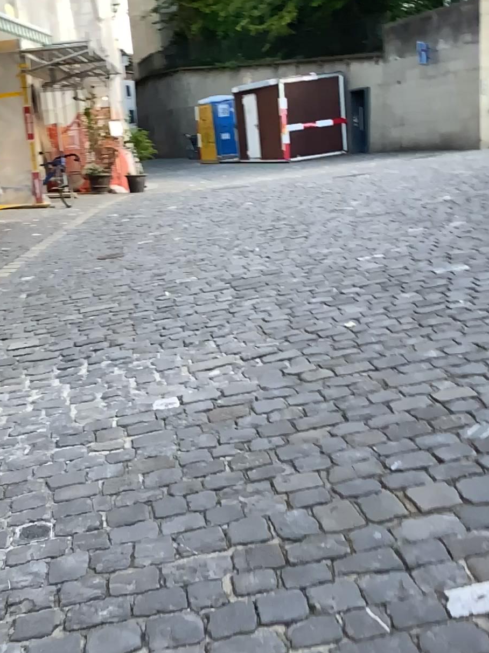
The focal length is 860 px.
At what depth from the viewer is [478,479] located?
8.90 feet

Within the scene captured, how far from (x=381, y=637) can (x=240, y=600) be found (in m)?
0.40

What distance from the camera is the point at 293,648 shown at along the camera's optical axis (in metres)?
2.01

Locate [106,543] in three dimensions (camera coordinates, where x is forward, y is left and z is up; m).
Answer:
(2.60, 0.42, -0.67)

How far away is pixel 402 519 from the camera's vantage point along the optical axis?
2.54 meters

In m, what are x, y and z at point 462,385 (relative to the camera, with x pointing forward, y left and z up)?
(3.50, -0.88, -0.24)

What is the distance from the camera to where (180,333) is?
493cm

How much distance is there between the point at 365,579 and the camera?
2.25 metres

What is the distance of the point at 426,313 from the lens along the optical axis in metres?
4.59

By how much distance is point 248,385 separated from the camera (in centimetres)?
387

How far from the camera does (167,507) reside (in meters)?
2.79

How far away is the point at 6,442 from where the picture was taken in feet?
11.6

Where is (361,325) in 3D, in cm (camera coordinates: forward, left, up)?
(456, -61, 0)
